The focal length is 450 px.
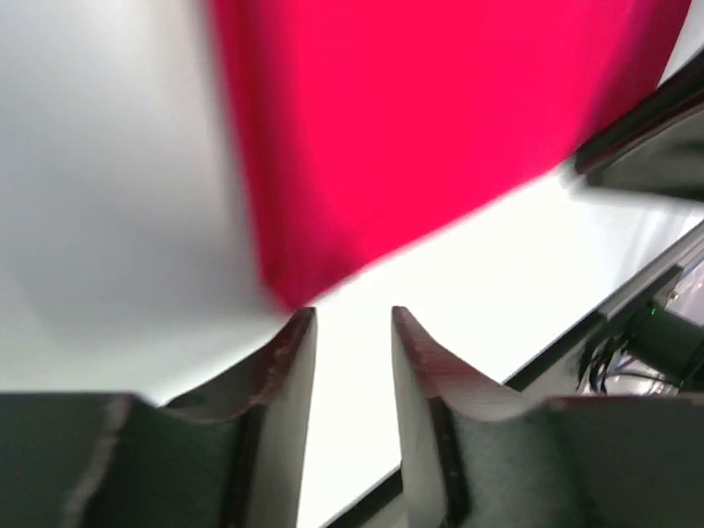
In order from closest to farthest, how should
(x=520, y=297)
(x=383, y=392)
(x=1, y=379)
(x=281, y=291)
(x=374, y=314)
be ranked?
(x=1, y=379) < (x=281, y=291) < (x=374, y=314) < (x=383, y=392) < (x=520, y=297)

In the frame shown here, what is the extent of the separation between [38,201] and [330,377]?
12.5cm

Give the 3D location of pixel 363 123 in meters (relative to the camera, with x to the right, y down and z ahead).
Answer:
(0.003, -0.040, 0.128)

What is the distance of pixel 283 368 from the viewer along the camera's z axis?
0.09m

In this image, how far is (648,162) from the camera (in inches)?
7.82

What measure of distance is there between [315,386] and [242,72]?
124mm

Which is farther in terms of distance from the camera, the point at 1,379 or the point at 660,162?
the point at 660,162

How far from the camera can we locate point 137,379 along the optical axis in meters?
0.13

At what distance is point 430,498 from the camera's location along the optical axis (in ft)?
0.22

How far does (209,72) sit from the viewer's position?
0.330 feet

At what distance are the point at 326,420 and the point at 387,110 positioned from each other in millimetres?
136

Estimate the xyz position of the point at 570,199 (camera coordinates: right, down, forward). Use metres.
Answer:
(0.125, -0.037, 0.253)

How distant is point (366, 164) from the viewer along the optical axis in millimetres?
135

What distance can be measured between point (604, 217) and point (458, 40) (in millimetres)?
219

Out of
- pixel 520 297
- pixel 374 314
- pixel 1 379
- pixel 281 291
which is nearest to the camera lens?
pixel 1 379

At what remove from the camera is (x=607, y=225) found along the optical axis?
0.31m

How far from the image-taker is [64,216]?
3.78 inches

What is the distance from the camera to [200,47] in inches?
3.82

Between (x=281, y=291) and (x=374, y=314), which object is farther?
(x=374, y=314)

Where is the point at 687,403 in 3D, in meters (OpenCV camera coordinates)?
(0.026, 0.011, 0.034)

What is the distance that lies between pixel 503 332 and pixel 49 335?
9.60 inches

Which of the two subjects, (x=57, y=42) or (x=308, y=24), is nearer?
(x=57, y=42)

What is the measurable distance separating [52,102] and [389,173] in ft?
0.29
